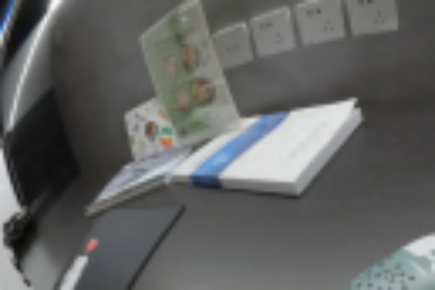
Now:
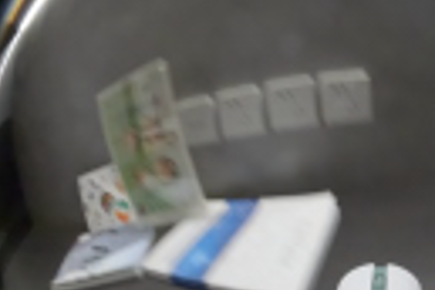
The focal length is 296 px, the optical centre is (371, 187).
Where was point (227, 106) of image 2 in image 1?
[260, 27]
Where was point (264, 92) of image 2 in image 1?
[294, 12]
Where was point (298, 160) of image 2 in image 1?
[329, 73]
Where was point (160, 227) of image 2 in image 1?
[196, 144]
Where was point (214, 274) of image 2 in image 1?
[227, 169]
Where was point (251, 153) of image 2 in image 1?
[284, 69]
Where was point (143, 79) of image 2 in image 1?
[180, 14]
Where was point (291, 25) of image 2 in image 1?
out of view
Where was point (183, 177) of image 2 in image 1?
[220, 98]
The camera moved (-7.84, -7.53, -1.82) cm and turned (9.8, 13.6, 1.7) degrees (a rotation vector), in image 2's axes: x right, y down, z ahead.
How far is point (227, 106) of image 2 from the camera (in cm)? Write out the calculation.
Same point in image 1: (260, 27)
Lens distortion: too large to triangulate
Depth ≈ 50.3 cm
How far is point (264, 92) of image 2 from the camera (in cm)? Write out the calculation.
Same point in image 1: (294, 12)
Lens distortion: too large to triangulate
Depth ≈ 50.6 cm
